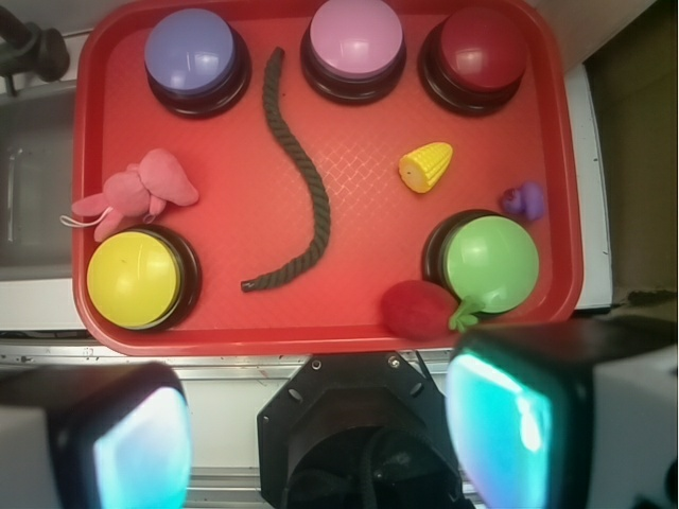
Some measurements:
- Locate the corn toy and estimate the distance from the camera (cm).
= 424,165, 25 centimeters
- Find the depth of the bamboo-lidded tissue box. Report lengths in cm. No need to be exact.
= No bamboo-lidded tissue box visible.
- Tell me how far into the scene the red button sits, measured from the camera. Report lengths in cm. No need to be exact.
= 25
